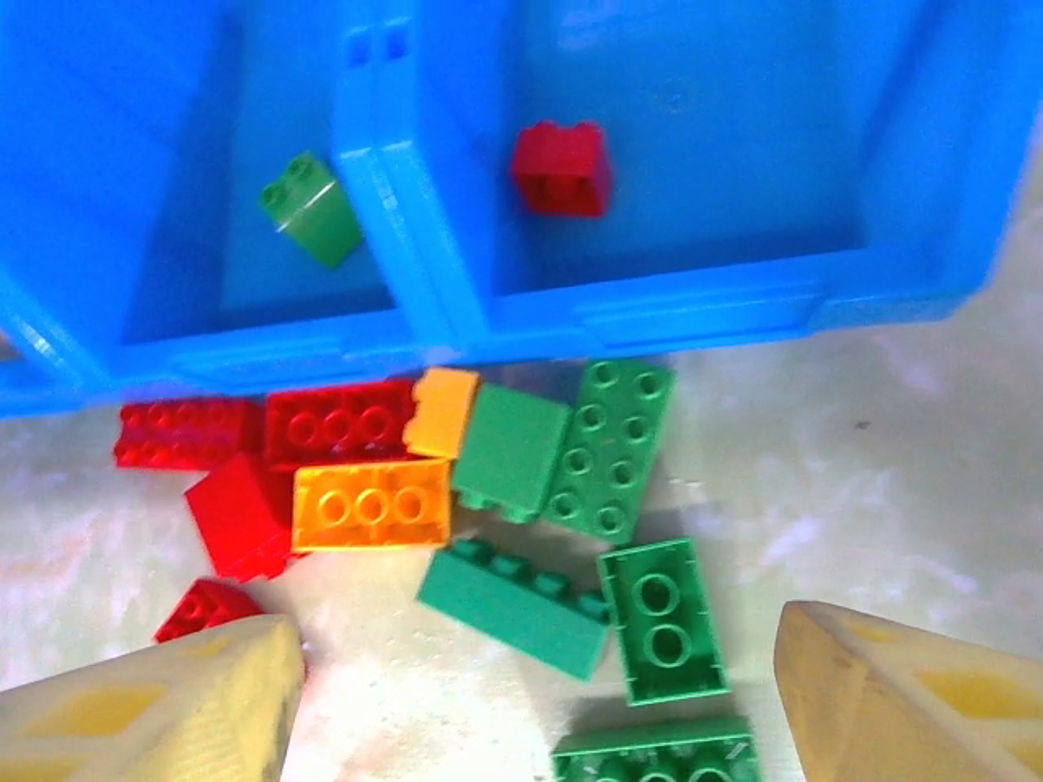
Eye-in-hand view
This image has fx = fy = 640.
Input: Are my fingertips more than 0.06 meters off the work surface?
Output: Yes.
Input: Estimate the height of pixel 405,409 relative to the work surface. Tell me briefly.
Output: Relative to the work surface, the height of pixel 405,409 is 0.021 meters.
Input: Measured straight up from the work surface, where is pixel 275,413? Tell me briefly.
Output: Relative to the work surface, the height of pixel 275,413 is 0.021 meters.
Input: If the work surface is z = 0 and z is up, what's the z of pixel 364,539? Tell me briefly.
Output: Measured up from the work surface, pixel 364,539 is at 0.018 meters.
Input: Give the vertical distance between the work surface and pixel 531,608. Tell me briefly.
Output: Pixel 531,608 is 0.031 meters above the work surface.
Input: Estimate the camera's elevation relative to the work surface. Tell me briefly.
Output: The lens's height over the work surface is 0.240 meters.
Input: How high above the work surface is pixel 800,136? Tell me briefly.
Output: Relative to the work surface, the height of pixel 800,136 is 0.000 meters.
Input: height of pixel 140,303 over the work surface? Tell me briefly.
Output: Measured up from the work surface, pixel 140,303 is at 0.047 meters.
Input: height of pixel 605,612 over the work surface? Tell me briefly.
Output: Pixel 605,612 is 0.024 meters above the work surface.
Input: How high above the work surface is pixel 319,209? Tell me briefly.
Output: Pixel 319,209 is 0.026 meters above the work surface.
